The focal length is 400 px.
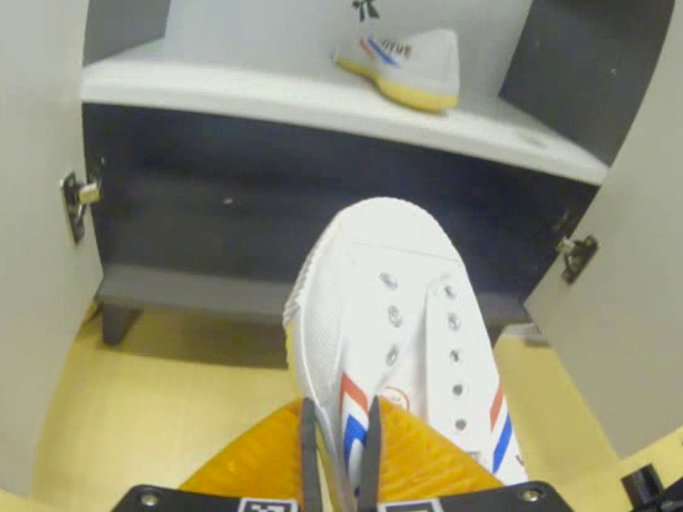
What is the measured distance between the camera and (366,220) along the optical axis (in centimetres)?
18.2

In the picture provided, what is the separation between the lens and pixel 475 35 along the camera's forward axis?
378mm

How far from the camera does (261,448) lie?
99mm

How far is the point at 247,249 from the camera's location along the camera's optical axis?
0.294m

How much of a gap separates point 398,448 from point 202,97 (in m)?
0.234

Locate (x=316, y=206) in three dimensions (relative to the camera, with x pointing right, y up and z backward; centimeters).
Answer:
(-2.3, 5.1, -35.6)

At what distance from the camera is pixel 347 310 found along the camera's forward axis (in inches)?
6.14

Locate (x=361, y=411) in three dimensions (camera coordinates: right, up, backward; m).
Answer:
(0.007, -0.064, -0.131)

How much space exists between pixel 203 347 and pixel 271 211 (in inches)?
6.26

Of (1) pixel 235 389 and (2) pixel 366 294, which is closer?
(2) pixel 366 294

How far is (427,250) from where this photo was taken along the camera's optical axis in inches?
7.23

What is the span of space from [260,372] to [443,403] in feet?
0.779

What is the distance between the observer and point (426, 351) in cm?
15.3

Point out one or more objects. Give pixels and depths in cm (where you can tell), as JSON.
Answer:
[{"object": "shoe cabinet", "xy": [342, 170]}, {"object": "wooden table", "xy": [132, 403], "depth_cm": 28.0}]

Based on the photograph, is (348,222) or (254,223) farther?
(254,223)

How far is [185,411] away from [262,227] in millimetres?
192

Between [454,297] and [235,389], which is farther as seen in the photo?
[235,389]

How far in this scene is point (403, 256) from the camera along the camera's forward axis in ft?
0.584
